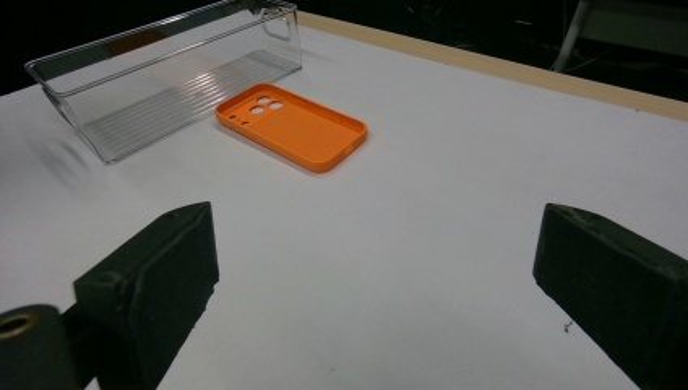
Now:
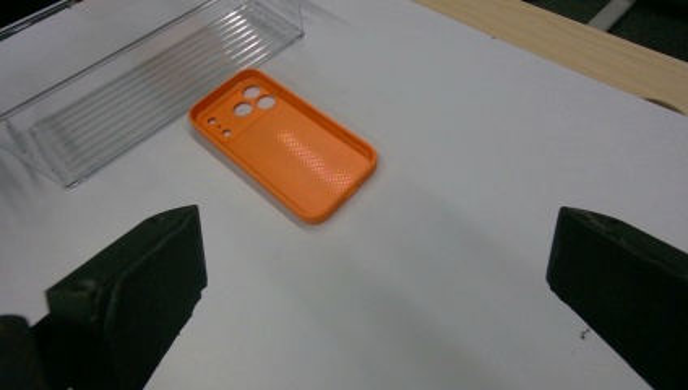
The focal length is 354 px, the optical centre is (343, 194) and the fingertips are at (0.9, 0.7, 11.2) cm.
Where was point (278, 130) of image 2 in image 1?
[286, 120]
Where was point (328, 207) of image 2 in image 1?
[331, 157]
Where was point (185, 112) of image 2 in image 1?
[208, 115]
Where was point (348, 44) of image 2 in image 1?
[337, 72]
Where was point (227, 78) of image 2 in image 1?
[246, 88]
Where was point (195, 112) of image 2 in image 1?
[220, 110]
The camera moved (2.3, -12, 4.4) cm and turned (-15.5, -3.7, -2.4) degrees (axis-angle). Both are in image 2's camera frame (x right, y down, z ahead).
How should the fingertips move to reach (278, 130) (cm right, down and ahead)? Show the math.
Same point in image 1: (286, 120)
Lens distortion: small
Corrected for the turn = (286, 120) rotated by (15.5, 3.7, 2.4) degrees = (310, 10)
Parallax in y = 10 − 130 = -120 px
Pixels from centre = 10 − 194 = -184 px
Depth = (focal length × move down − pixels from centre × move ahead) / parallax = (354 × (-12) − (-184) × 4.4) / (-120) = (-4248 − (-809.6)) / (-120) = -3438.4 / (-120) = 28.7 cm
Right of the camera = (x − centre x) × depth / focal length = (278 − 343) × 28.7 / 354 = -5.3 cm
Down from the camera = (y − centre y) × depth / focal length = (130 − 194) × 28.7 / 354 = -5.2 cm
From the fingertips = (right, down, depth) − fingertips = (-5.3, -5.2, 28.7) − (0.9, 0.7, 11.2) = (-6.2, -5.9, 17.5) cm
Between the fingers? no
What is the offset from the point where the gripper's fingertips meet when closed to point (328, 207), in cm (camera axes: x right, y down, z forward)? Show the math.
Same point in image 1: (331, 157)
Lens distortion: small
Corrected for the turn = (331, 157) rotated by (15.5, 3.7, 2.4) degrees = (358, 55)
Parallax in y = 55 − 207 = -152 px
Pixels from centre = 55 − 194 = -139 px
Depth = (focal length × move down − pixels from centre × move ahead) / parallax = (354 × (-12) − (-139) × 4.4) / (-152) = (-4248 − (-611.6)) / (-152) = -3636.4 / (-152) = 23.9 cm
Right of the camera = (x − centre x) × depth / focal length = (328 − 343) × 23.9 / 354 = -1.0 cm
Down from the camera = (y − centre y) × depth / focal length = (207 − 194) × 23.9 / 354 = 0.9 cm
From the fingertips = (right, down, depth) − fingertips = (-1.0, 0.9, 23.9) − (0.9, 0.7, 11.2) = (-1.9, 0.2, 12.7) cm
Between the fingers? no
